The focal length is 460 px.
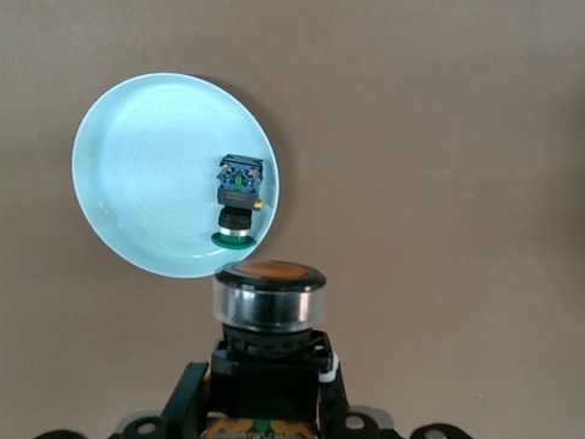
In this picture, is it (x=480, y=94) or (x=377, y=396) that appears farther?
(x=377, y=396)

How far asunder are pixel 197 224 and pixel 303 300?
0.31 meters

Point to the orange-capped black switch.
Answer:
(268, 328)

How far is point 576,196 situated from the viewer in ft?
1.29

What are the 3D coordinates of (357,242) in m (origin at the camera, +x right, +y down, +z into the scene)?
(0.060, 0.021, 0.427)

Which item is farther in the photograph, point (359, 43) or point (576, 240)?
point (576, 240)

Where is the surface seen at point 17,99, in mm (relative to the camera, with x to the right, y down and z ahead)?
(-246, -107, 409)

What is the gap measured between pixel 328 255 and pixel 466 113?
6.77 inches

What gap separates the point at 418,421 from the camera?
0.49m

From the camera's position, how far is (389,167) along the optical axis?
40.1 cm

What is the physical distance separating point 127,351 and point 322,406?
1.355 ft

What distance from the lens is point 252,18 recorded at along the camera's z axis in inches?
14.55

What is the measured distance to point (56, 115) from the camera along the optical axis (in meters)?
0.41

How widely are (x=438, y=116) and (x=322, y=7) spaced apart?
0.13 meters

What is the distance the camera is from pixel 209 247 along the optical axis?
43.6 cm

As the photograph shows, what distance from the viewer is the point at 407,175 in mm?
402

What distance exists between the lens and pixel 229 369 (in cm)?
13.7

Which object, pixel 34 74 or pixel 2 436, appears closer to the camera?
pixel 34 74
